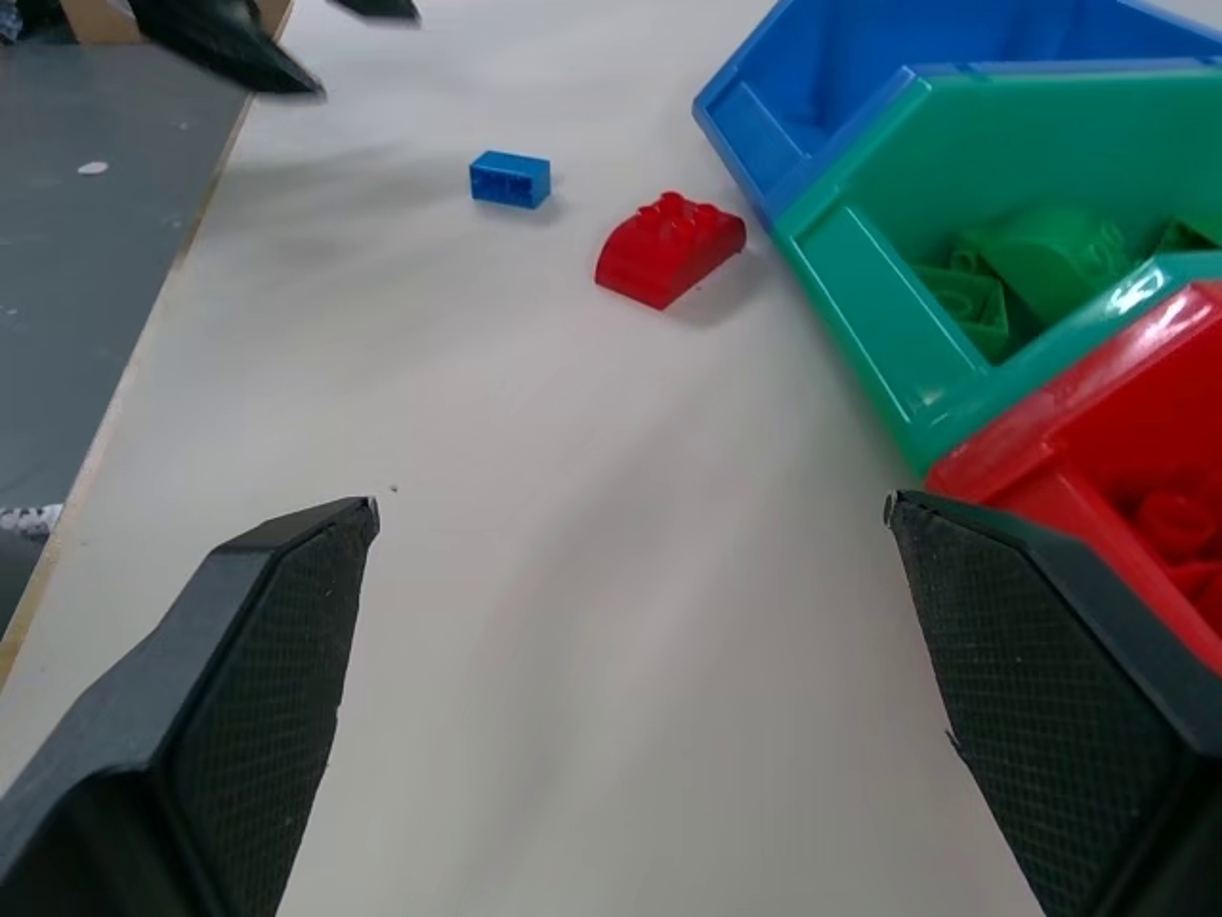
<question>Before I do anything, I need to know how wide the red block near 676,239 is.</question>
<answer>approx. 1.4 inches</answer>
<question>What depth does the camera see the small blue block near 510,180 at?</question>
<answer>approx. 12.9 inches</answer>
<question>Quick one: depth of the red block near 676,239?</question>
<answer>approx. 11.1 inches</answer>
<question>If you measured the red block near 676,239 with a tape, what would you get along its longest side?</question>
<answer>approx. 2.0 inches</answer>
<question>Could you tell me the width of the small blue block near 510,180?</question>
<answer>approx. 0.8 inches</answer>
